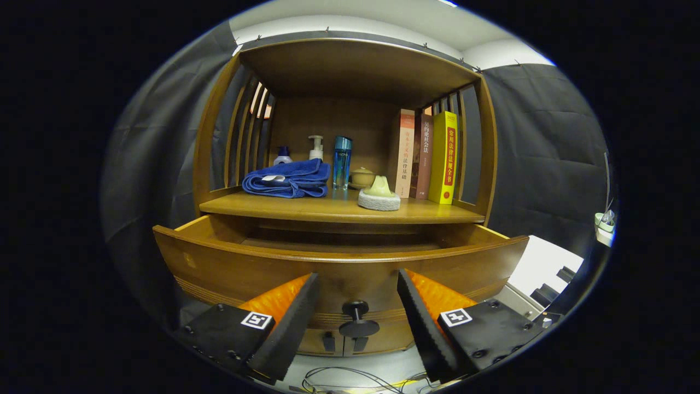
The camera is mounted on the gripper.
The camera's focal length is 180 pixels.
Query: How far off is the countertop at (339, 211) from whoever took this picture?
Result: about 284 mm
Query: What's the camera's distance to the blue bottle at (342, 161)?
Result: about 540 mm
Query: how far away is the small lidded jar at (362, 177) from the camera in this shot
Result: about 531 mm
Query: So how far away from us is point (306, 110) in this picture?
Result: about 536 mm
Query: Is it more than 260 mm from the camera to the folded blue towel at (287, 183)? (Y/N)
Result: Y
